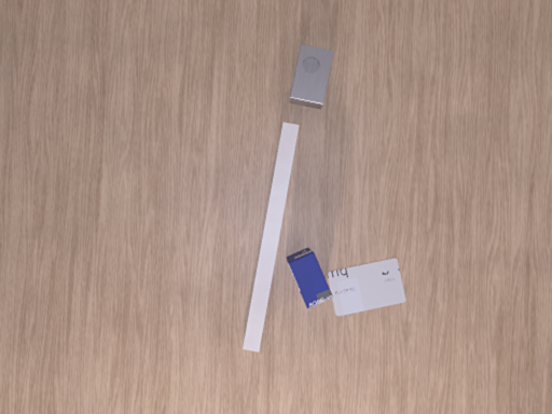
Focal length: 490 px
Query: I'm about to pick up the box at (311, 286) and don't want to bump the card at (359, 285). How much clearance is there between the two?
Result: 0.6 cm
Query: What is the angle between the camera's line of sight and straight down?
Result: 2 degrees
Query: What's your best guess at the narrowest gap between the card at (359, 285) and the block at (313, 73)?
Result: 19.4 cm
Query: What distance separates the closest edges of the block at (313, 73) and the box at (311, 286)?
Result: 16.8 cm
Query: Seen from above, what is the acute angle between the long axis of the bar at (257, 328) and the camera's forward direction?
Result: 11 degrees
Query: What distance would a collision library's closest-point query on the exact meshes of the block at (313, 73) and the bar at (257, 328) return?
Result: 2.8 cm
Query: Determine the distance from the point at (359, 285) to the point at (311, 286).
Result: 11.0 cm
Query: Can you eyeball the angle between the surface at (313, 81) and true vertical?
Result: 90 degrees
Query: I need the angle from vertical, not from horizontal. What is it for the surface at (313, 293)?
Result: 90 degrees
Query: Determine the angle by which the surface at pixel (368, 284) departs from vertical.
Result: 90 degrees
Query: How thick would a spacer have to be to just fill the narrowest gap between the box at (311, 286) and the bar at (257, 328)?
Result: 1.2 cm
